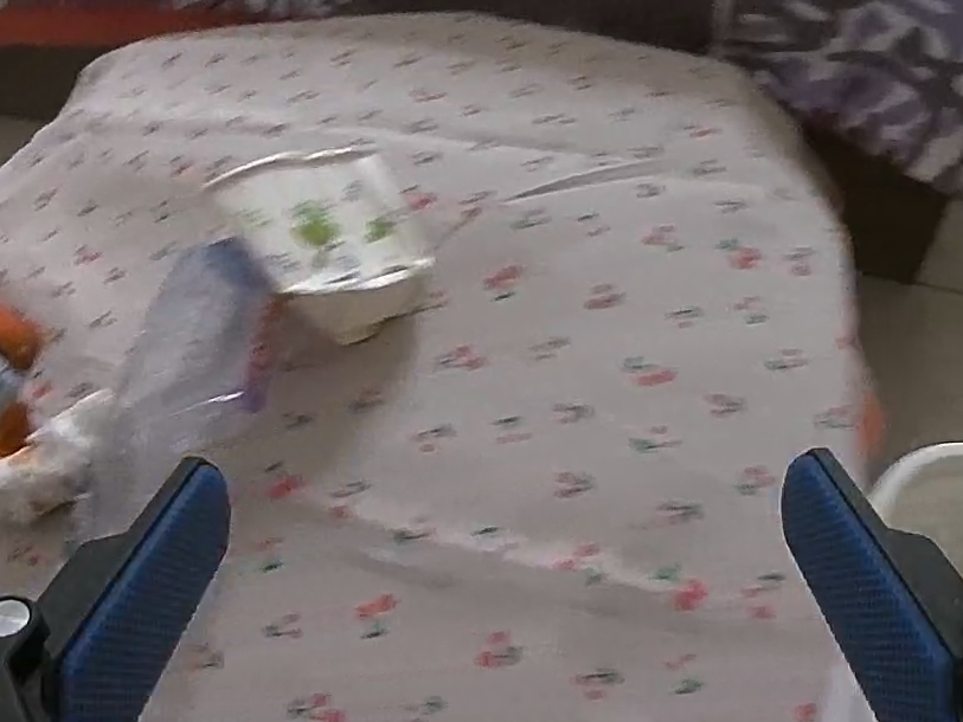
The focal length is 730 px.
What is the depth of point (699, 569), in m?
0.231
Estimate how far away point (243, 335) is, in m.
0.274
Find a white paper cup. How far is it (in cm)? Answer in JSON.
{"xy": [333, 240], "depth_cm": 30.6}
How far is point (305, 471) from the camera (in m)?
0.273
